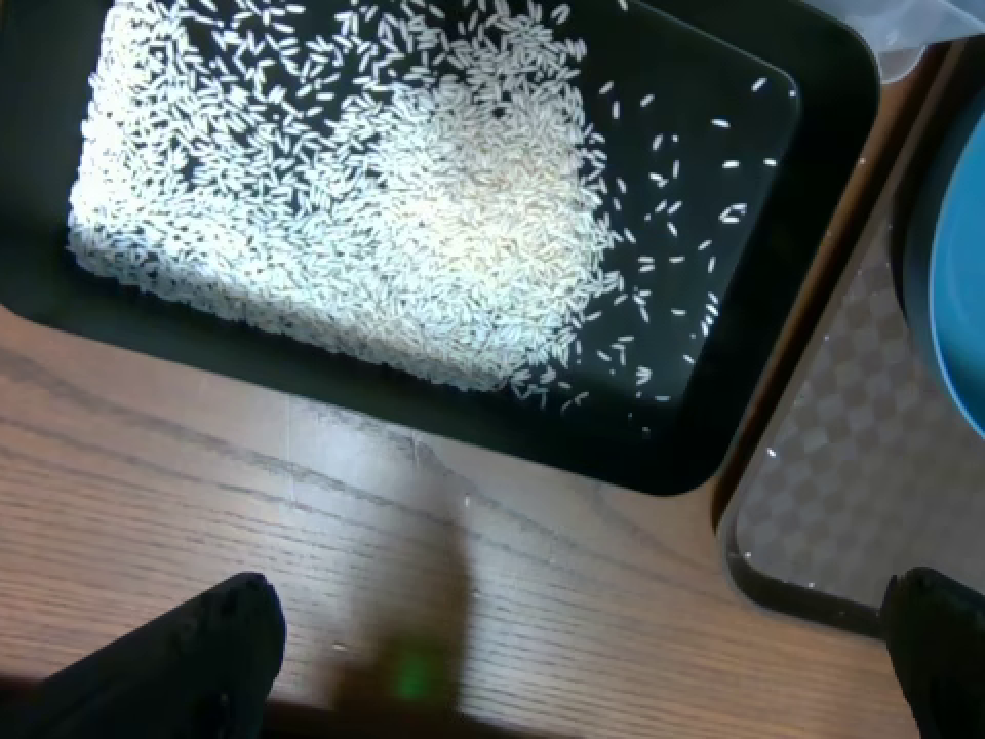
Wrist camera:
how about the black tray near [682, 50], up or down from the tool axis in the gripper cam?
up

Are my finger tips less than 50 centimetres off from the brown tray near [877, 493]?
Yes

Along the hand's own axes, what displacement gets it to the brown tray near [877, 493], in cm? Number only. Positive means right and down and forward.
15.1, 13.1, 20.4

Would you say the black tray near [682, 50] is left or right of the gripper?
right

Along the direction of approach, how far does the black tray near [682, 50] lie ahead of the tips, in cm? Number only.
21.7

